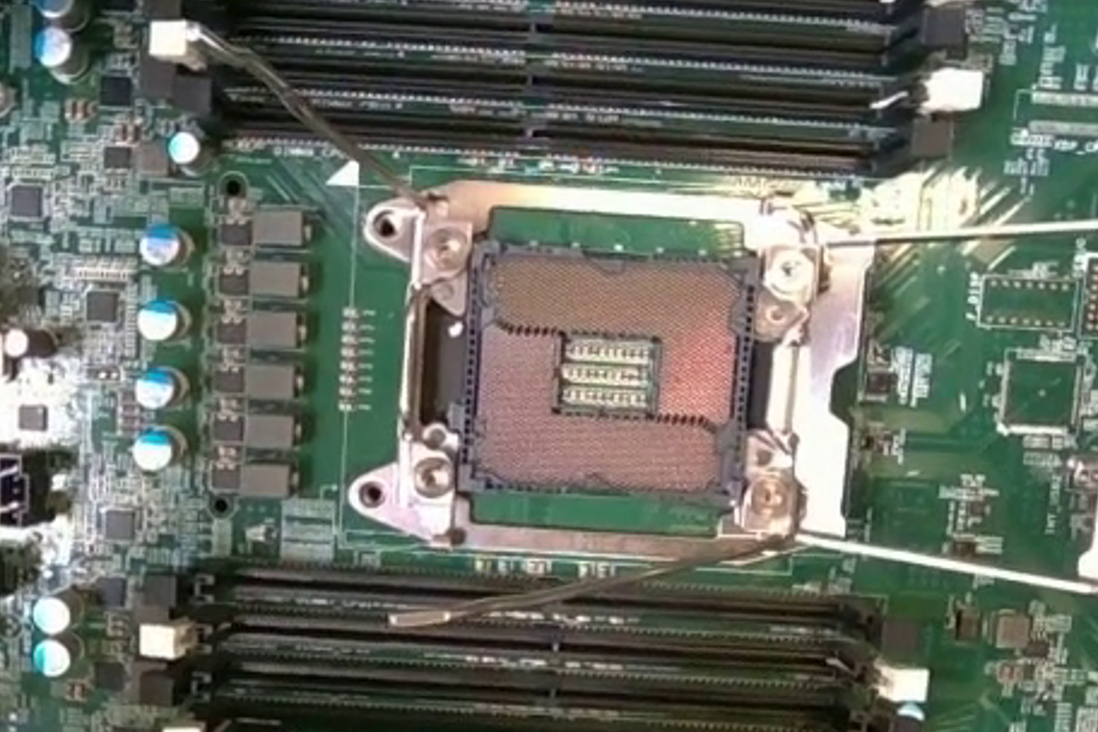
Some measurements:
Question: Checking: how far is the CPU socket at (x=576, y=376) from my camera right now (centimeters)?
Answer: 19.9 cm

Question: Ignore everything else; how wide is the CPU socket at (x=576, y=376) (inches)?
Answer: 3.4 in

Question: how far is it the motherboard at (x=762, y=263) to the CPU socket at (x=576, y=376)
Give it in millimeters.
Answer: 44 mm

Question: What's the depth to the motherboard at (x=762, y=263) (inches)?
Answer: 7.7 in

